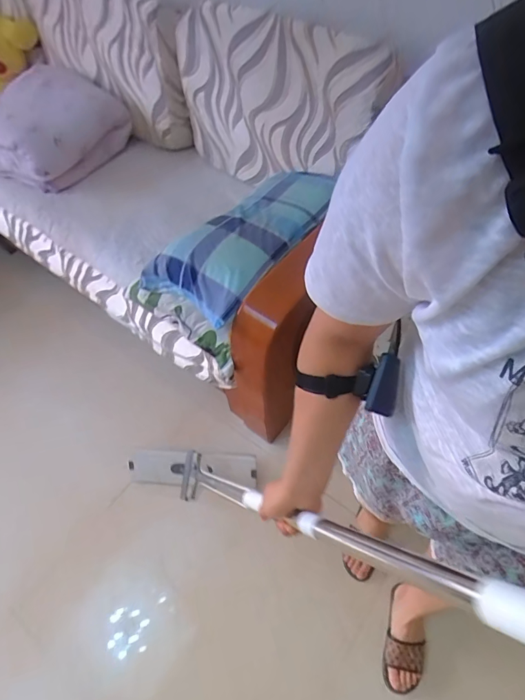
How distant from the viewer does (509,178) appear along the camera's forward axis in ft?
0.644

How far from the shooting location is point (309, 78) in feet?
4.001

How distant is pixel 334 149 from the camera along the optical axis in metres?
1.281

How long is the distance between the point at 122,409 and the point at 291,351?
3.518ft

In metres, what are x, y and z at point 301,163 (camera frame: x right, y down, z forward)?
(0.137, -0.657, 1.407)

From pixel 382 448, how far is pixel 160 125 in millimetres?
1714

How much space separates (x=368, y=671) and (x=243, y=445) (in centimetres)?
79.7

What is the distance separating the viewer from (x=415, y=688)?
1.018 m

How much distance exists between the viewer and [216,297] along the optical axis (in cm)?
97.1

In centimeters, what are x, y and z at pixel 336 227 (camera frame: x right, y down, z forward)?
(5.5, -9.2, 29.7)

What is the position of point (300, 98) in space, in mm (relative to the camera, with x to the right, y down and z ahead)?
(121, -810, 1284)

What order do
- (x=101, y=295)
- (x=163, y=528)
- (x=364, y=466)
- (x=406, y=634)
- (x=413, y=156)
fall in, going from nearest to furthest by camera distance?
(x=413, y=156) → (x=364, y=466) → (x=406, y=634) → (x=163, y=528) → (x=101, y=295)

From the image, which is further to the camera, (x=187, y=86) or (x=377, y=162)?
(x=187, y=86)

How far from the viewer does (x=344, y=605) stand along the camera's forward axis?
46.91 inches

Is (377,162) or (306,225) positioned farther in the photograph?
(306,225)

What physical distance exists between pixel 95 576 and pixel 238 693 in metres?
0.719

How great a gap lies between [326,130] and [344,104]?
0.353 feet

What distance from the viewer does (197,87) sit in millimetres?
1608

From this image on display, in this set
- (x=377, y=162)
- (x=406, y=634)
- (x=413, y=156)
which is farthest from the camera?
(x=406, y=634)

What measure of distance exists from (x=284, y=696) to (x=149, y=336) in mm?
1139

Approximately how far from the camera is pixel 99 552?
1.541 m

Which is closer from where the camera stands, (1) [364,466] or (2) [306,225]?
(1) [364,466]

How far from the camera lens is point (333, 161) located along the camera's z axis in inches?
51.52
